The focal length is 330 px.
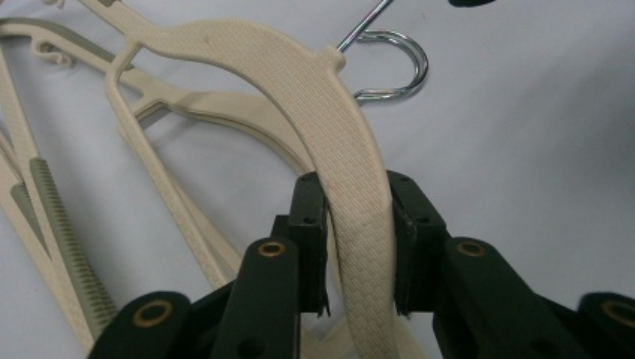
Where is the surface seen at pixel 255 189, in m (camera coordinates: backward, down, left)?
(-0.154, 0.005, 0.030)

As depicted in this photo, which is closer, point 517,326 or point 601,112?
point 517,326

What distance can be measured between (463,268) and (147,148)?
6.05 inches

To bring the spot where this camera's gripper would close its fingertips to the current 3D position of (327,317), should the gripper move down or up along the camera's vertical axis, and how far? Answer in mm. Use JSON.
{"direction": "down", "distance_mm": 45}

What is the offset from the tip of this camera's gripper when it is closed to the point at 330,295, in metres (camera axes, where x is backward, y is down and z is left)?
(-0.007, 0.035, 0.005)

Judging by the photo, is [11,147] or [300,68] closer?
[300,68]

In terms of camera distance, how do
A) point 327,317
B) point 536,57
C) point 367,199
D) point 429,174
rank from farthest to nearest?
point 536,57 > point 429,174 > point 327,317 > point 367,199

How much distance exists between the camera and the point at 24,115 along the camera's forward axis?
0.18m

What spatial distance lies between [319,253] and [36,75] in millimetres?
220

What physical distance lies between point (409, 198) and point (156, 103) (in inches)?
5.94

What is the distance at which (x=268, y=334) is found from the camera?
0.156 feet

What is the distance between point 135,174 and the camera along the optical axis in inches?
6.30

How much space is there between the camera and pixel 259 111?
16.9cm

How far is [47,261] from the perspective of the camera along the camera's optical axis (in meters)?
0.14

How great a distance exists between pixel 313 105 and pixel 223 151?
94mm

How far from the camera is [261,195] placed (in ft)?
0.50

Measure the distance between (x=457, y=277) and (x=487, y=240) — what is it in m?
0.09

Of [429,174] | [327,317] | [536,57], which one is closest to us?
[327,317]

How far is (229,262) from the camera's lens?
0.442 feet

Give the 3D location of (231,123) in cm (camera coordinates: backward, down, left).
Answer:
(-16.9, -2.9, 4.5)

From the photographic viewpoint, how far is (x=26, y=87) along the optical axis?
0.616ft

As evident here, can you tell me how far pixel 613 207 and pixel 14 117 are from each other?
0.30m

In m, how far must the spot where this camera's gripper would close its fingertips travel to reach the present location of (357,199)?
0.03

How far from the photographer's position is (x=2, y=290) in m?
0.14

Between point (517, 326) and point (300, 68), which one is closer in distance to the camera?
point (517, 326)

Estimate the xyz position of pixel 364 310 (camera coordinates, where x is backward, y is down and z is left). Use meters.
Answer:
(-0.083, 0.033, -0.012)

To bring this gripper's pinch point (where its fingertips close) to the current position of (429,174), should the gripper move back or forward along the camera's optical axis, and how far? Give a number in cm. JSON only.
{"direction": "forward", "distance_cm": 4.1}
